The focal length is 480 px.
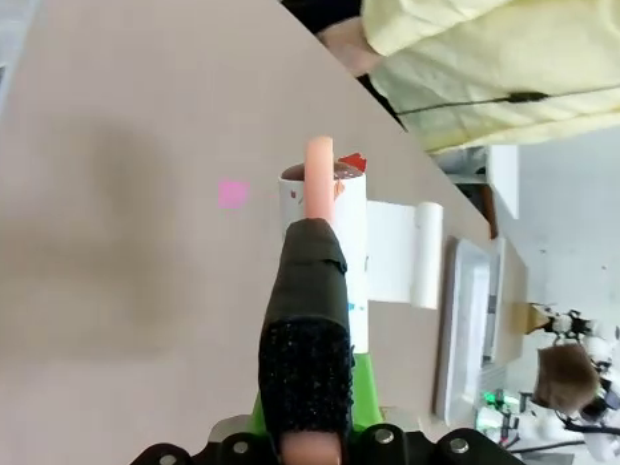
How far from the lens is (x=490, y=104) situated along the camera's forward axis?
69.4 cm

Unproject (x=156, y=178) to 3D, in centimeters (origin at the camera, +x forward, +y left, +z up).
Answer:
(28.9, 9.6, 3.4)

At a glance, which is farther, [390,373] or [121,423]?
[390,373]

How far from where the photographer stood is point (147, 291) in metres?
0.283

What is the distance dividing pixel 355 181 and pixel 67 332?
171 mm

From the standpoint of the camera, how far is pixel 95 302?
0.250m

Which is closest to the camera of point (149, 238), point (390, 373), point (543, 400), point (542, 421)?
point (149, 238)

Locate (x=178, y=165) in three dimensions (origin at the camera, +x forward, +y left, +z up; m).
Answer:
(0.305, 0.086, 0.045)

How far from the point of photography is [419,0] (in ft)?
1.925

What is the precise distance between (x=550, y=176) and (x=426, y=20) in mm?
3833

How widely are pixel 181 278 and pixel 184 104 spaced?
11.7cm

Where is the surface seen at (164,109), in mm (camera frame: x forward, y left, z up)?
(294, 93, 80)

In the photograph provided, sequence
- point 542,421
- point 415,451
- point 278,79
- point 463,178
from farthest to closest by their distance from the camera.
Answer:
1. point 542,421
2. point 463,178
3. point 278,79
4. point 415,451

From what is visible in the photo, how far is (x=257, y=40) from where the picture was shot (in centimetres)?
37.4

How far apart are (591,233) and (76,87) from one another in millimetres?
4179

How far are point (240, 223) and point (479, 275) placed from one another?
2.860ft

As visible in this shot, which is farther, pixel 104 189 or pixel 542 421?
pixel 542 421

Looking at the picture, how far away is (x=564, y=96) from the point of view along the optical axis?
0.626 metres

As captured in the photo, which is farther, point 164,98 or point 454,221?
point 454,221

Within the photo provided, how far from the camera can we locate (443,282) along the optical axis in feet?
2.749

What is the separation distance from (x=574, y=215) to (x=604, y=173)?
0.486 metres

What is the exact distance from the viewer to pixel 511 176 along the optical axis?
5.458ft

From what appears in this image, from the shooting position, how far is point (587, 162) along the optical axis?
12.182ft
